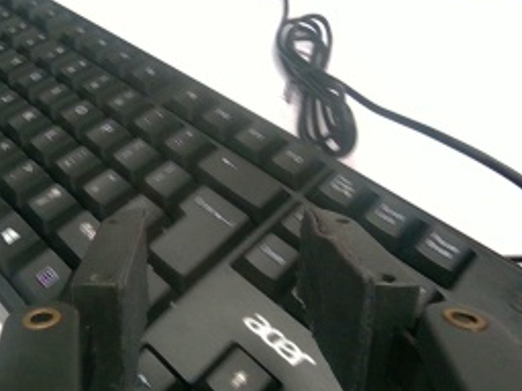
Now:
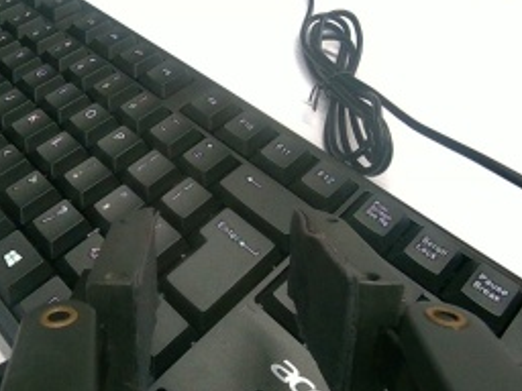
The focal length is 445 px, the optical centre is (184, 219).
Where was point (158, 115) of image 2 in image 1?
[141, 108]
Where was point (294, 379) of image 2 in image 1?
[265, 331]
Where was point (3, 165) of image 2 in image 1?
[0, 157]
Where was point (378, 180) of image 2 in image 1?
[344, 159]
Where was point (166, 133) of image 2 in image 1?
[149, 124]
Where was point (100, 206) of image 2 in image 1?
[90, 188]
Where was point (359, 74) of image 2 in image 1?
[329, 68]
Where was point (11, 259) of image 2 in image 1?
[9, 237]
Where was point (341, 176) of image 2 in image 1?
[310, 156]
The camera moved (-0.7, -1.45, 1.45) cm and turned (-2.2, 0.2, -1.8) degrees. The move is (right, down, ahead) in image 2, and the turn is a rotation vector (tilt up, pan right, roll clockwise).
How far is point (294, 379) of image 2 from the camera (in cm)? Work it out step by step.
In image 1: (265, 331)
Lens distortion: small
Corrected for the turn = (265, 331) rotated by (2.2, -0.2, 1.8) degrees = (259, 315)
Shift in y = 315 - 379 = -64 px
Pixels from centre = 315 - 219 = 96 px
Depth = (focal length * move down - pixels from centre * move ahead) / shift = (445 * (-1.45) - 96 * 1.45) / (-64) = (-645.25 - 139.2) / (-64) = -784.45 / (-64) = 12.3 cm
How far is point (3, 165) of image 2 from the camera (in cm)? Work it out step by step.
In image 1: (0, 157)
Lens distortion: small
Corrected for the turn = (0, 157) rotated by (2.2, -0.2, 1.8) degrees = (-1, 134)
Shift in y = 134 - 165 = -31 px
Pixels from centre = 134 - 219 = -85 px
Depth = (focal length * move down - pixels from centre * move ahead) / shift = (445 * (-1.45) - (-85) * 1.45) / (-31) = (-645.25 - (-123.25)) / (-31) = -522 / (-31) = 16.8 cm
